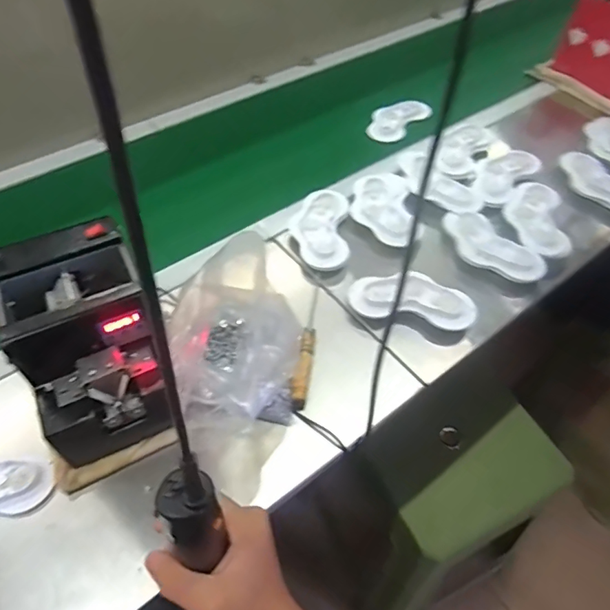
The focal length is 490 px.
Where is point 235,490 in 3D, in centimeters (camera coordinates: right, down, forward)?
(-7.1, 19.1, 50.2)

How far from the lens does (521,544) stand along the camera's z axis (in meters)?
1.176

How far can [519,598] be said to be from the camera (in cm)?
111.7

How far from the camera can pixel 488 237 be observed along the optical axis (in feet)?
2.259

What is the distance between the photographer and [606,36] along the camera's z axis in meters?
0.929

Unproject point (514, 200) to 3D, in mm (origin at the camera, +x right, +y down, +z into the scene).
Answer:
(314, -156, 731)

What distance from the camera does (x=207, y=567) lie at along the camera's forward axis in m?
0.348

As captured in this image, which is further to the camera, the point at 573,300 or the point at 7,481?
the point at 573,300

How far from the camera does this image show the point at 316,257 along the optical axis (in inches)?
25.54

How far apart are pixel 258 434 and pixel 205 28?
76.8cm

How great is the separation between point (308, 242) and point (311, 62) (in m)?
0.599

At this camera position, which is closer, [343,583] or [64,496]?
[64,496]

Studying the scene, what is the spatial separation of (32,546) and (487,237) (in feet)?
2.117

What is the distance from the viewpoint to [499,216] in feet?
2.394

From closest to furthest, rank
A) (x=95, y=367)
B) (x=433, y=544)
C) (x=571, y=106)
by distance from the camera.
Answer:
(x=95, y=367)
(x=433, y=544)
(x=571, y=106)

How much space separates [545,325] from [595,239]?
0.475m

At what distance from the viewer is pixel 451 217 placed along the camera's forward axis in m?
0.698

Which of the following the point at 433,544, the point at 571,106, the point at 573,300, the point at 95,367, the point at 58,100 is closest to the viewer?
the point at 95,367

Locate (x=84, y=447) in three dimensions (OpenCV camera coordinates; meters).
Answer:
(-0.209, 0.135, 0.462)

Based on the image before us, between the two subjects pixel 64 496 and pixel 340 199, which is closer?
pixel 64 496

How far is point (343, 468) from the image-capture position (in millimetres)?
1134

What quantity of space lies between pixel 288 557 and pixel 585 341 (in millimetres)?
846

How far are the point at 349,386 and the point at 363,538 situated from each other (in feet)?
2.104
